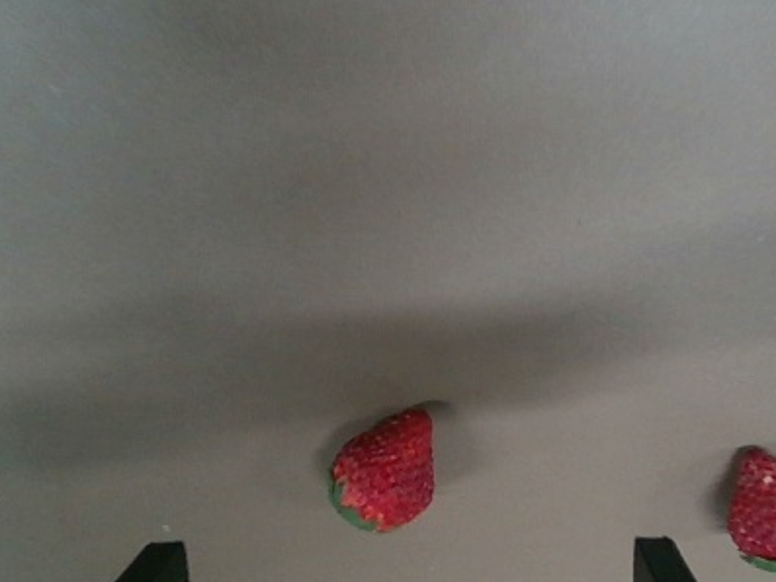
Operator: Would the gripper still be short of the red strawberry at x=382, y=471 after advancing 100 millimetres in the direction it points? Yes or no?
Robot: No.
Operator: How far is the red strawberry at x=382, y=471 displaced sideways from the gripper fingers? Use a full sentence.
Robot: The off-center distance of the red strawberry at x=382, y=471 from the gripper centerline is 12 millimetres left.
